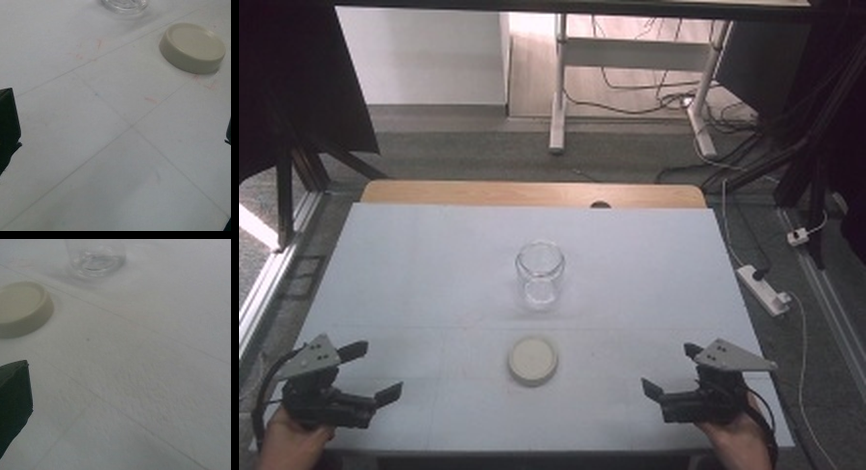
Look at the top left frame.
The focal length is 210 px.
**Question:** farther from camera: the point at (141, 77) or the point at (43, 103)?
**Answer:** point at (141, 77)

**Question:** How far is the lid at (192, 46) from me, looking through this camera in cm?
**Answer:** 26.4

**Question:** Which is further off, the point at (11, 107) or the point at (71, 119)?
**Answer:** point at (71, 119)

